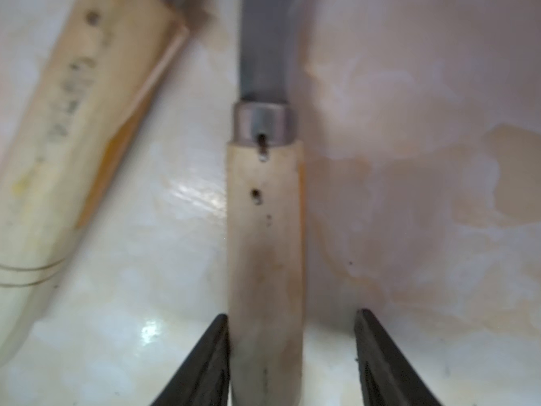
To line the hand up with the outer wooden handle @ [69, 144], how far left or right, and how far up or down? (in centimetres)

6.0 to the left, 6.3 up

